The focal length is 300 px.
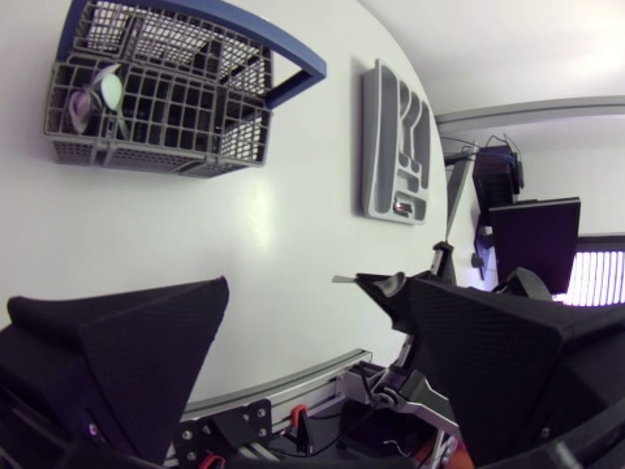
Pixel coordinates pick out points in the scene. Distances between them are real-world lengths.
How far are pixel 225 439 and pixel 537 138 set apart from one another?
209.8 cm

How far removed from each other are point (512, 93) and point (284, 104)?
1.16 meters

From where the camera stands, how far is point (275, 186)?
0.45m

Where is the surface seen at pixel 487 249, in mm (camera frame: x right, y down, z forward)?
(1002, 102, 1482)

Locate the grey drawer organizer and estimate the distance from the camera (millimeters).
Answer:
[396,143], 622 millimeters

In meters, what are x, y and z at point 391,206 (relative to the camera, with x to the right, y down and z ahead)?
(0.173, -0.060, 0.628)

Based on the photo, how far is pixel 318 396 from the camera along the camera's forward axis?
0.47m

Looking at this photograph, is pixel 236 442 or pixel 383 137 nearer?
pixel 236 442

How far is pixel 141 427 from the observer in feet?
0.17

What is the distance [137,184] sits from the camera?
30.0 cm

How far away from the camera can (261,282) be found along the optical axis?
0.43m

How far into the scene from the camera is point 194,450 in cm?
29.4

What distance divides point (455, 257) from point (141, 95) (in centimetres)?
116.0

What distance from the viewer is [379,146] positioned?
647 mm

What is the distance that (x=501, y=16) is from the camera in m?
0.56

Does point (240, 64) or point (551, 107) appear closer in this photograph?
point (240, 64)

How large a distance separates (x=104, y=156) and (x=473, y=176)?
1468mm

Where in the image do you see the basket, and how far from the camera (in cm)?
(156, 85), 20.1 cm

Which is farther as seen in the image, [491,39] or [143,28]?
[491,39]
